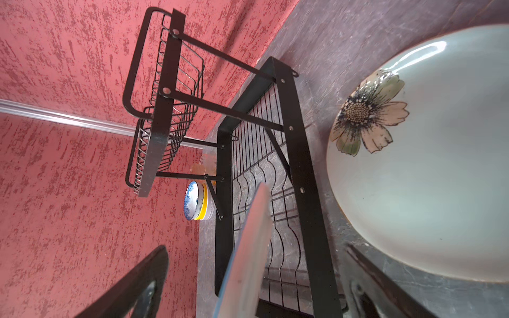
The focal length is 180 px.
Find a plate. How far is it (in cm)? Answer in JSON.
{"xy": [417, 149], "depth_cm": 18.0}
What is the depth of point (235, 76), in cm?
62.5
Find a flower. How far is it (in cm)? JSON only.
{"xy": [368, 111], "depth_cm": 22.2}
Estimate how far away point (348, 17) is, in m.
0.289
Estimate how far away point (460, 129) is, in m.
0.160
